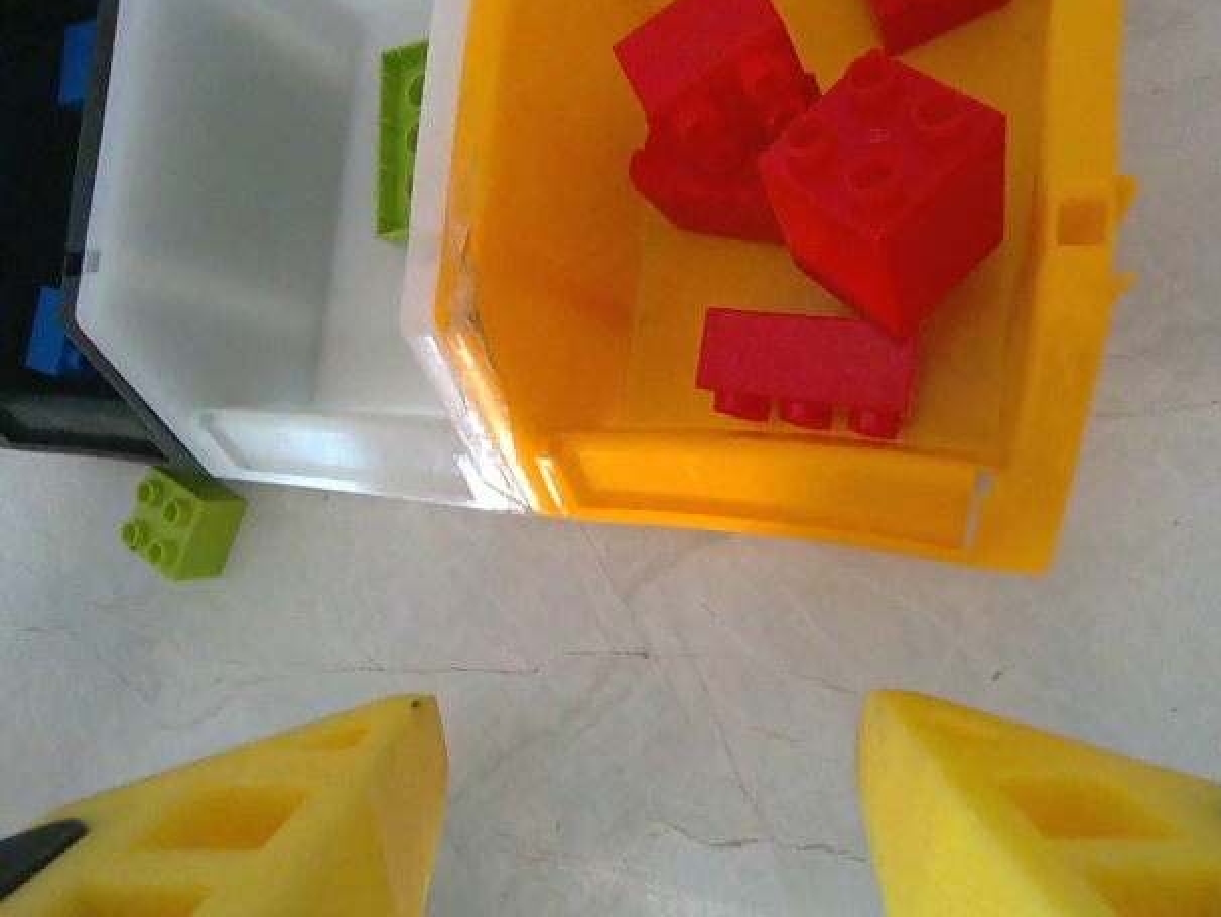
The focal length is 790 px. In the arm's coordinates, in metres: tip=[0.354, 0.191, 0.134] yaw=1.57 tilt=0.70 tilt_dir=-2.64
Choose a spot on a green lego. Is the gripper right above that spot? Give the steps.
Green lego: pixel (186, 522)
Where the gripper would land: (826, 631)
Offset right in the image ≈ -0.217 m
Offset up in the image ≈ 0.033 m
Image right, in the arm's axes = (cos(yaw), sin(yaw)) = (cos(1.57), sin(1.57)) = (0.001, 1.000)
Image up, in the arm's axes = (-sin(yaw), cos(yaw)) = (-1.000, 0.001)
Move = offset right × image right + offset up × image up = -0.217 × (0.001, 1.000) + 0.033 × (-1.000, 0.001) = (-0.033, -0.217) m
New position = tip + move = (0.354, 0.191) + (-0.033, -0.217) = (0.321, -0.026) m
Length of the move = √((-0.033)² + (-0.217)²) = 0.219 m
Lined up (within 0.02 m)? 0.219 ≥ 0.02, so no
